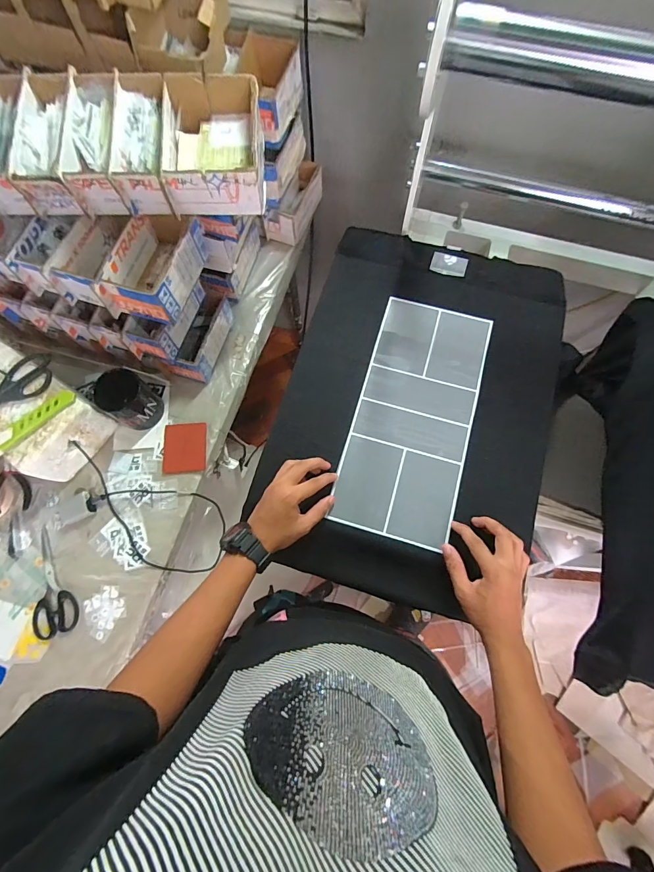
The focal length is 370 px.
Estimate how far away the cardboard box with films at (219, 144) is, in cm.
54.1
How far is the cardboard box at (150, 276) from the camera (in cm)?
57.9
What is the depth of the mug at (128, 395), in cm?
67.8
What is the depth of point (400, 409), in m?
0.57
